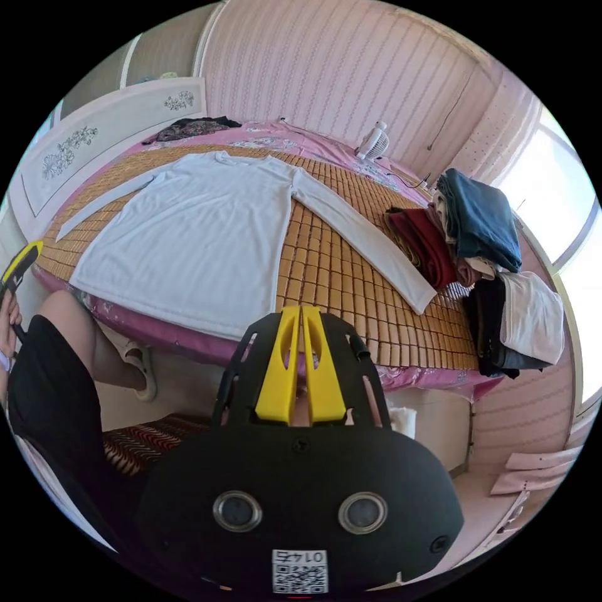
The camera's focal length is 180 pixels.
The spot at (355,285) appears at a camera distance of 33.6 centimeters.
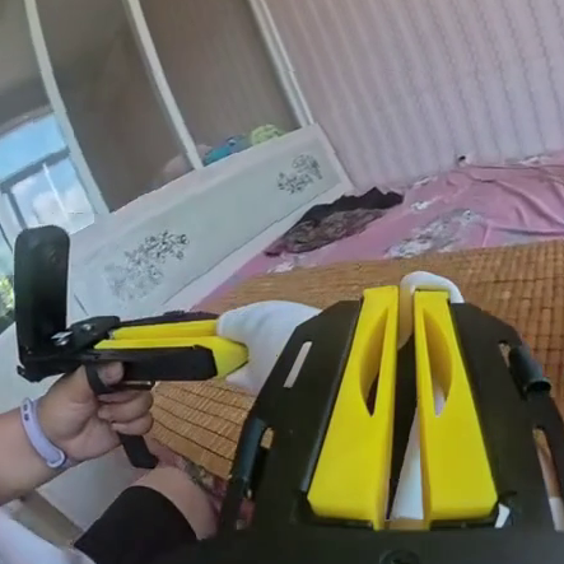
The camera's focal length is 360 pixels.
The spot at (206,246) appears at a camera distance of 178.8 centimeters.
